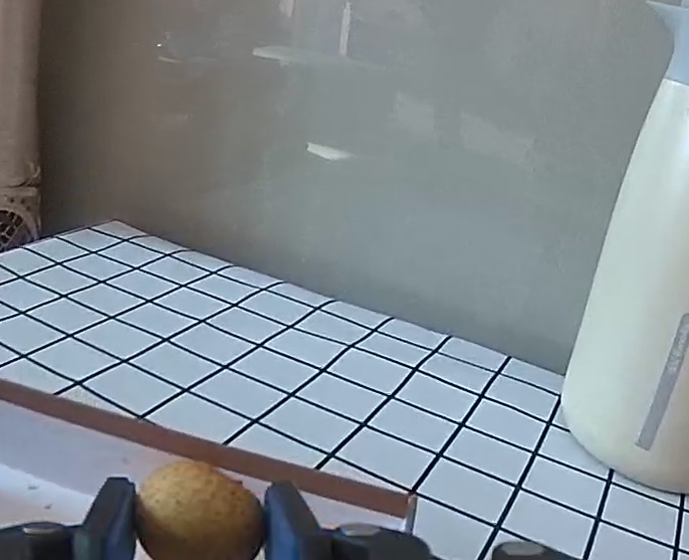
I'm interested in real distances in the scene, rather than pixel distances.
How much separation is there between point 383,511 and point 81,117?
0.55 metres

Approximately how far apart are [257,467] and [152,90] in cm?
45.5

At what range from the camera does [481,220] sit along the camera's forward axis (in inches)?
21.65

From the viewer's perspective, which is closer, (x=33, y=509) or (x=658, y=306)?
(x=33, y=509)

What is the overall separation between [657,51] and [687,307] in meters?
0.20

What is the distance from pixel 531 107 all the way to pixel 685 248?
0.18 m

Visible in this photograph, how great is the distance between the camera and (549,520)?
36.4 cm

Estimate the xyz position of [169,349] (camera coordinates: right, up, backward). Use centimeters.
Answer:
(-11.0, -4.4, -46.3)

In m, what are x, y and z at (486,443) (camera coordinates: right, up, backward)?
(0.084, -0.093, -0.422)

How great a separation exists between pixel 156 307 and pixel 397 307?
190 millimetres

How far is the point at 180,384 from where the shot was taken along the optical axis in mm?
426

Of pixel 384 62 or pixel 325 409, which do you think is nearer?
pixel 325 409

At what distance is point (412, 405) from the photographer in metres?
0.45

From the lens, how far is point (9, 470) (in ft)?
1.03

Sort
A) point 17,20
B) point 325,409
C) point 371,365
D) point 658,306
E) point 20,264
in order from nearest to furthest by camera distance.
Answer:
point 658,306, point 325,409, point 371,365, point 20,264, point 17,20

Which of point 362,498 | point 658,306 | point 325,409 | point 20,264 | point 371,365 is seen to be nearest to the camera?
point 362,498

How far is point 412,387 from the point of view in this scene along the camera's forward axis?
47.2cm

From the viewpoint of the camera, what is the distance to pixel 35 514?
0.29 meters

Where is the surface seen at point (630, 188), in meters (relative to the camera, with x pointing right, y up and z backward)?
(0.165, 0.053, -0.406)

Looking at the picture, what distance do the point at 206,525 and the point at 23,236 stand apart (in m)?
0.63

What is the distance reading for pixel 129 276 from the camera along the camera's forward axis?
56.0cm

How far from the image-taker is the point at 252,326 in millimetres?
518

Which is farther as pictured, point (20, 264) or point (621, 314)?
point (20, 264)
